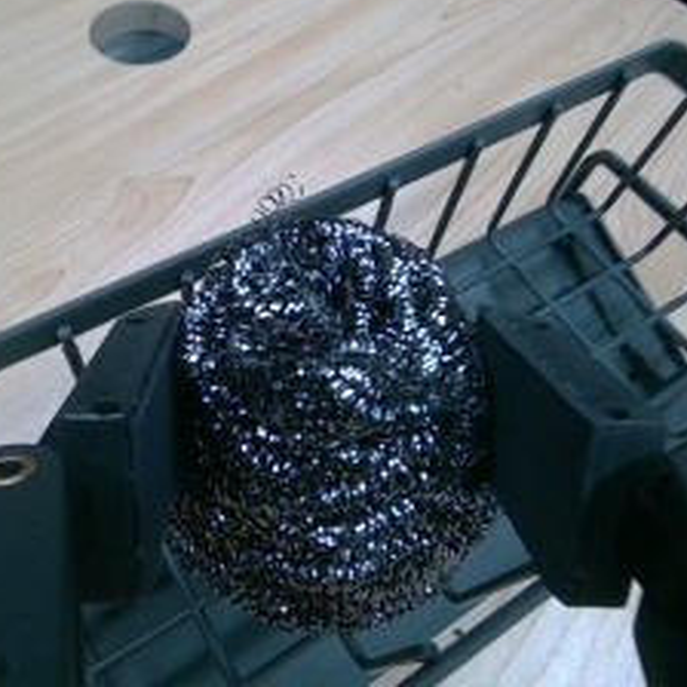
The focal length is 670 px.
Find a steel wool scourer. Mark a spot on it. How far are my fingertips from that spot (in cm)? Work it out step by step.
Where the fingertips would meet: at (324, 357), depth ≈ 11.2 cm
Steel wool scourer: at (326, 412), depth ≈ 8.7 cm
Forward = object depth − fingertip depth = 8.7 − 11.2 = -2.5 cm
Right of the fingertips ≈ -0.2 cm
Down from the fingertips ≈ 0.6 cm
Straight-line distance = √(forward² + right² + down²) = √((-2.5)² + (-0.2)² + 0.6²) = 2.6 cm
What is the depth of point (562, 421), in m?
0.076
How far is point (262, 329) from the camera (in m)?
0.094
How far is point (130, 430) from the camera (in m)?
0.074
